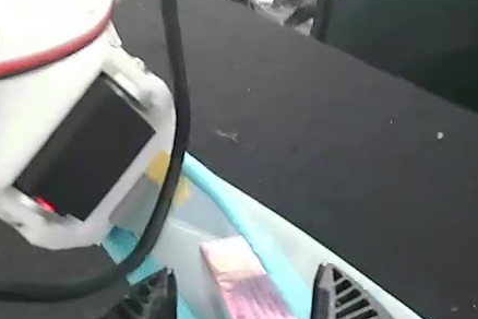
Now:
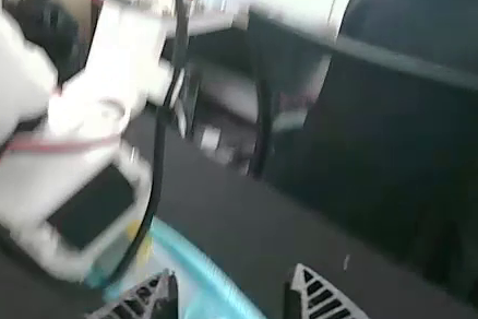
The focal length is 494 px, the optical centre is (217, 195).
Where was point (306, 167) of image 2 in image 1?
[382, 14]
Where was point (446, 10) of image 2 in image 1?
out of view
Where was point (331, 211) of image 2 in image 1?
[414, 64]
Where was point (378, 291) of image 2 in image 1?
out of view
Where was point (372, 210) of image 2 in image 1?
[467, 56]
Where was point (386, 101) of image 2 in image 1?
out of view
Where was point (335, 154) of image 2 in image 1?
out of view
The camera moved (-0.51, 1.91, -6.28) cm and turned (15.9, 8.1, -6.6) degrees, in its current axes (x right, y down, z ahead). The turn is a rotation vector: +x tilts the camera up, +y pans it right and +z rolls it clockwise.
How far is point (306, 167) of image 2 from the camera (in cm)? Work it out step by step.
In image 1: (382, 14)
Lens distortion: small
Corrected for the turn = (382, 14) rotated by (-15.9, -8.1, 6.6) degrees = (311, 176)
Shift in y = 176 - 167 = 9 px, too small to triangulate
Estimated depth ≈ 82.0 cm
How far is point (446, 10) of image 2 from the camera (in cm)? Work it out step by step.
In image 1: out of view, so can't triangulate
Estimated depth ≈ 70.9 cm
